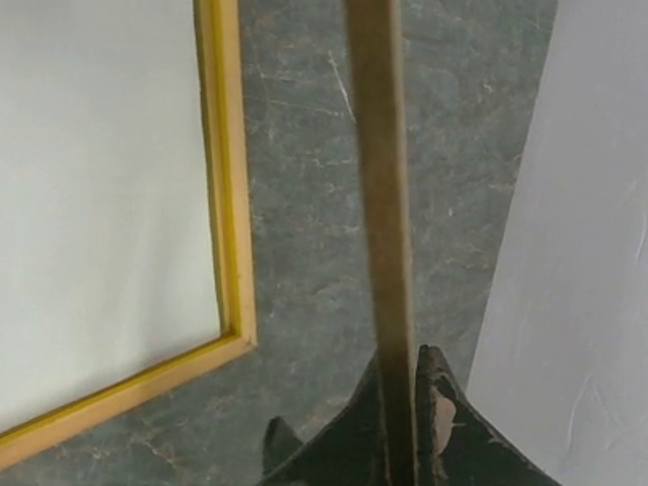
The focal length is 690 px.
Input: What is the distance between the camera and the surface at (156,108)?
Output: 18.0 inches
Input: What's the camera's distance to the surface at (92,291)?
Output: 17.6 inches
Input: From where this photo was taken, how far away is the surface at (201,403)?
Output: 21.0 inches
